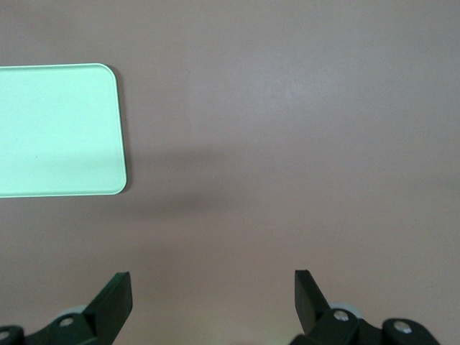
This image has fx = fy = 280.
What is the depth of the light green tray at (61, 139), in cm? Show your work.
Real size ~ 26.7 cm
Edge pixels: (59, 65), (63, 195)
Size in the image = sqrt((63 - 59)**2 + (195 - 65)**2) = 130 px
Depth = focal length * real size / size in the image = 280 * 26.7 / 130 = 57.5 cm
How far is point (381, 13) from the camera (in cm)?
51.9
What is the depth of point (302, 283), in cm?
13.3
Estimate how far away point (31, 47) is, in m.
0.542
